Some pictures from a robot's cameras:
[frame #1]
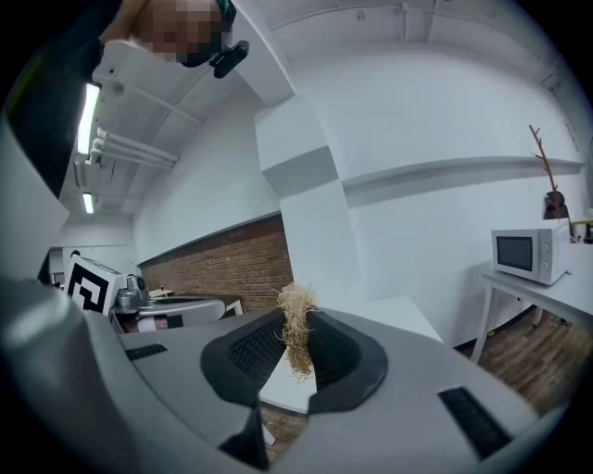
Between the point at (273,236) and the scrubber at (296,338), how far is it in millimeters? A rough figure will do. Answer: 1038
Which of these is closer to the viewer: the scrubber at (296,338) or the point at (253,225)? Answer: scrubber at (296,338)
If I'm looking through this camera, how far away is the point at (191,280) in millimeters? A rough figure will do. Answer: 1594
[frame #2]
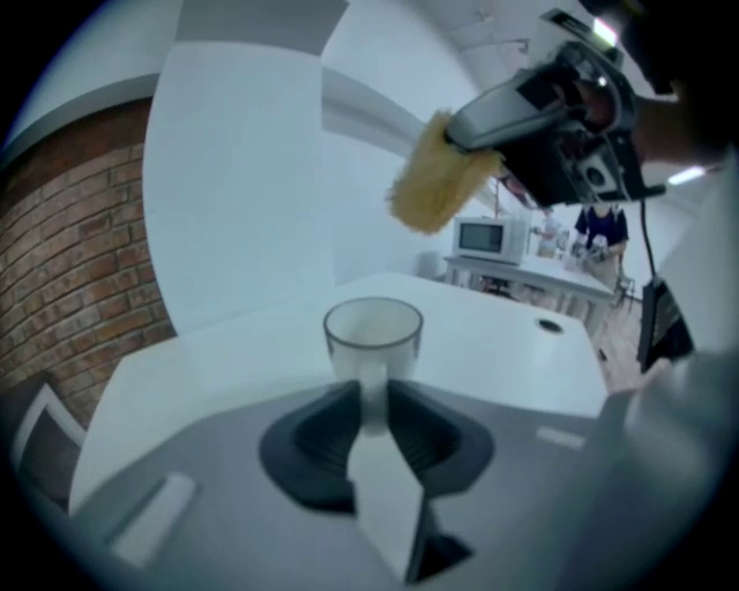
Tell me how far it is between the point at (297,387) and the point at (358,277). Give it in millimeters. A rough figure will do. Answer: 644
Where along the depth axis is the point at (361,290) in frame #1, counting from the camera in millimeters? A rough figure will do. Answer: 700
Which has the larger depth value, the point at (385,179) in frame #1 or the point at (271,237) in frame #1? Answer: point at (271,237) in frame #1
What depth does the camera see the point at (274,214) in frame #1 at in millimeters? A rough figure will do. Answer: 1015
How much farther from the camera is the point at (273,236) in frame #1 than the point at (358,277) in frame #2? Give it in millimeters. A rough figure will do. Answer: 316
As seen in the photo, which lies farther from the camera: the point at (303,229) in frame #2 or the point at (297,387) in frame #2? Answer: point at (303,229) in frame #2
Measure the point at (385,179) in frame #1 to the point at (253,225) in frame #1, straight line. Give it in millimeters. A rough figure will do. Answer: 1075
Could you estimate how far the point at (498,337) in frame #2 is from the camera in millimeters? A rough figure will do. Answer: 239
